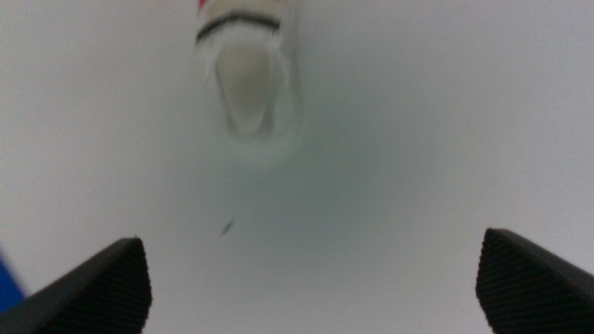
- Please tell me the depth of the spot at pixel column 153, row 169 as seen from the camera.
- It's about 10.1in away.
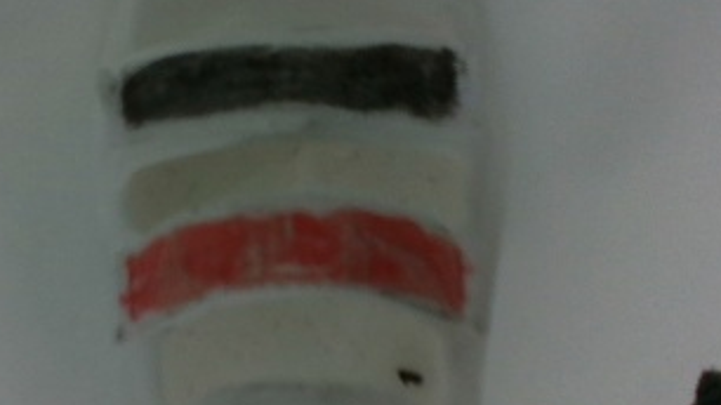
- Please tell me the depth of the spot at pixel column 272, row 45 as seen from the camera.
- It's about 5.0in away.
